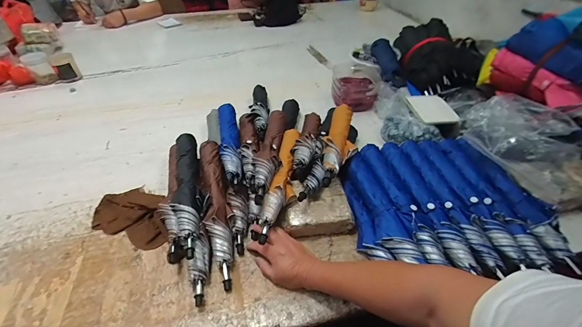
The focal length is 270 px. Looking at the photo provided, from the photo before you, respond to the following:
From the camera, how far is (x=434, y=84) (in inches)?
34.82

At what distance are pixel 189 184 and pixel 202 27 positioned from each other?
140.4 cm

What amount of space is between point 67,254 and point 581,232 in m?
1.078

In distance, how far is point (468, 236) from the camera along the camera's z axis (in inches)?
19.35

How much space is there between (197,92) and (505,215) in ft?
3.247

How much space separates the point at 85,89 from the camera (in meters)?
1.089

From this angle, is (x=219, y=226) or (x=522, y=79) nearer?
(x=219, y=226)

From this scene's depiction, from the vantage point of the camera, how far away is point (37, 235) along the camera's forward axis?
1.925 feet

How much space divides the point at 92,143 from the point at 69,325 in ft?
1.803

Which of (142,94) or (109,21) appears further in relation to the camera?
(109,21)

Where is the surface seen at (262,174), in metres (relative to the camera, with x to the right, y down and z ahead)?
(-0.059, 0.022, 0.565)

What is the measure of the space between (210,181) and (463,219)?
0.510 metres

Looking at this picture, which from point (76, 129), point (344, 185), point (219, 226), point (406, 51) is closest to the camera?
point (219, 226)

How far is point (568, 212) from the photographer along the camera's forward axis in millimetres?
596

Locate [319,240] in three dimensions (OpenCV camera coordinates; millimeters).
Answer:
(59, 158, 563)

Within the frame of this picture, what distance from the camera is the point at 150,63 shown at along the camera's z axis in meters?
2.031

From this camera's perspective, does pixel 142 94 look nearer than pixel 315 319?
No

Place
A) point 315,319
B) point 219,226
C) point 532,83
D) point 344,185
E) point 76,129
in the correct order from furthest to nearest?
point 76,129 → point 532,83 → point 344,185 → point 219,226 → point 315,319

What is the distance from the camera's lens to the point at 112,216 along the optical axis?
1.974 feet

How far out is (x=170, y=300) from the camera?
0.480 m

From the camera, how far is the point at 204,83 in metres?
1.075

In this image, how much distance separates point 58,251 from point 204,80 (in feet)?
2.465

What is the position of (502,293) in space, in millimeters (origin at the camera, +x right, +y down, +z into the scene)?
(192, 118, 248)
